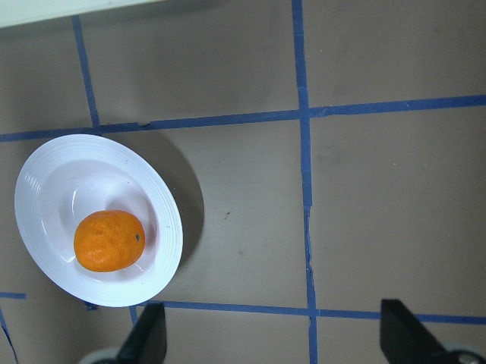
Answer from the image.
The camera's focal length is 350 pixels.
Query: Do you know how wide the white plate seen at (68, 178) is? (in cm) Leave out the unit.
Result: 21.9
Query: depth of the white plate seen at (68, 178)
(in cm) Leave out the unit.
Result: 42.4
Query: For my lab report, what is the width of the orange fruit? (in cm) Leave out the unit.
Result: 7.6
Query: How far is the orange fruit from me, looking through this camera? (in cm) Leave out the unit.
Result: 38.1
